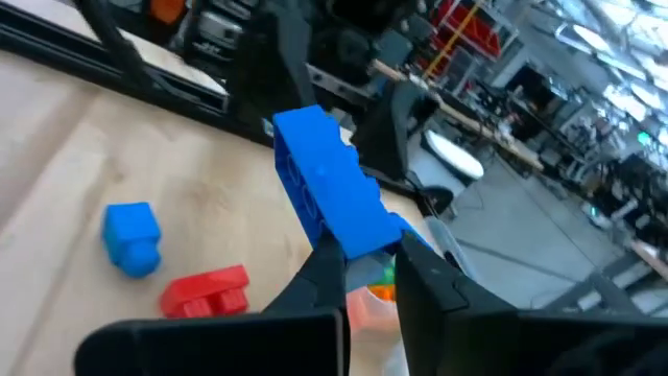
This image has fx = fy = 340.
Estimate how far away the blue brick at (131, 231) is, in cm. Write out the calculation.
Actual span ≈ 5.9 cm
Edge pixels: (131, 204), (131, 276)
Apparent span = 276 − 204 = 72 px
Distance = focal length × actual span ÷ apparent span = 340 × 5.9 ÷ 72 = 27.9 cm
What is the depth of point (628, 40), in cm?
427.0
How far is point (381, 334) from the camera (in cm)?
34.4
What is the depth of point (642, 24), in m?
4.173
